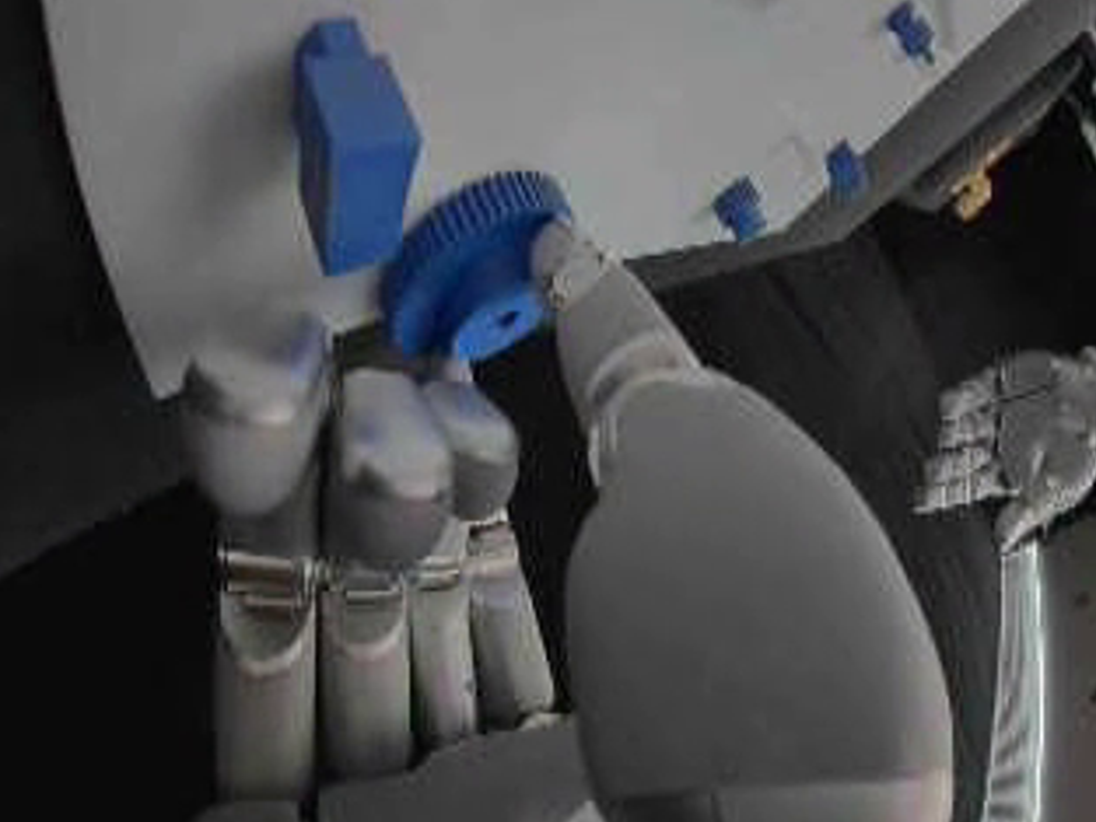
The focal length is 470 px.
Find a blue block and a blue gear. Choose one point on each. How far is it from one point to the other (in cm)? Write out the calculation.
Blue block: pixel (358, 134), depth ≈ 4.9 cm
Blue gear: pixel (463, 285), depth ≈ 12.7 cm
Gap in the image plane ≈ 0.7 cm
Depth gap = 12.7 - 4.9 = 7.8 cm
Total distance = sqrt(gap in the image plane^2 + depth gap^2) = sqrt(0.7^2 + 7.8^2) = 7.8 cm
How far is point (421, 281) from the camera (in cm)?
11.8
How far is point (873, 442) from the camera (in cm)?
133.8
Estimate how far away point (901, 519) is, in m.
1.31
